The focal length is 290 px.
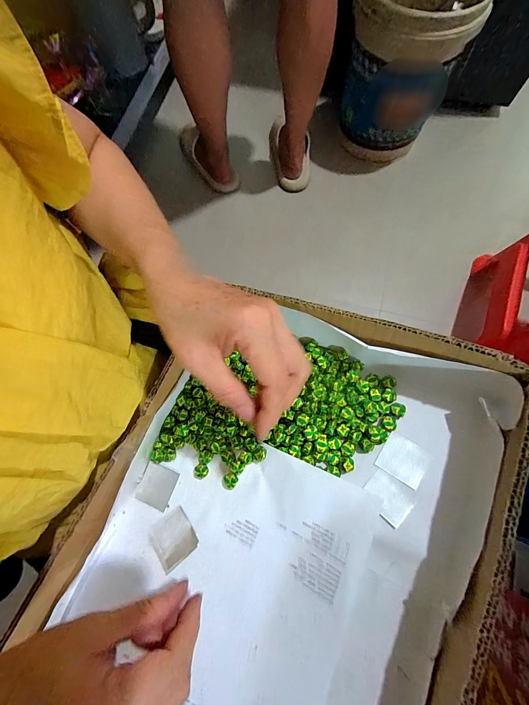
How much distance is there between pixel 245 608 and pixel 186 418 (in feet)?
0.535

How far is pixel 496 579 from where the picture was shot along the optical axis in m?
0.170

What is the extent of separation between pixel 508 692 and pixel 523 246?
76.8cm

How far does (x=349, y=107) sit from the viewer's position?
77.5 cm

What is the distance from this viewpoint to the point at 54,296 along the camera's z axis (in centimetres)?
16.3

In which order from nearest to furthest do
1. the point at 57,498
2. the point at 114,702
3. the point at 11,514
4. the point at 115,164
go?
the point at 114,702 < the point at 11,514 < the point at 57,498 < the point at 115,164

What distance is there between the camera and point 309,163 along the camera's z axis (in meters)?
0.832

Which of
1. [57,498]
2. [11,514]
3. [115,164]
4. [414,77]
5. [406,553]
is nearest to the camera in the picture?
[11,514]

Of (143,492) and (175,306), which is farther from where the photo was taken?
(143,492)

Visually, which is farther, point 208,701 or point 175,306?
point 208,701

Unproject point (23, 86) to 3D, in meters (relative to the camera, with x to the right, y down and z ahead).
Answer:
(-0.109, -0.121, 0.131)

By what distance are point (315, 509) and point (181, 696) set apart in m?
0.136

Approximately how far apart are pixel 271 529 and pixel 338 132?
1011mm

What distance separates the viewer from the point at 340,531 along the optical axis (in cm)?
23.3

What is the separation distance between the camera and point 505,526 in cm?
17.8

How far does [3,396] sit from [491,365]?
0.305 m

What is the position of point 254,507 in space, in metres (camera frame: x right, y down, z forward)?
(-0.009, 0.139, 0.260)

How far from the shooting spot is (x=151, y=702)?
0.494 feet

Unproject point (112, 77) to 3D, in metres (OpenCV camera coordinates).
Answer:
(-0.421, -0.765, 0.802)

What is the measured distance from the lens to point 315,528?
9.42 inches

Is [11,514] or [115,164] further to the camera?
[115,164]

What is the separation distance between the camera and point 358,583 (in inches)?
8.76

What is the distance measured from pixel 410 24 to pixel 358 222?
41.9 centimetres
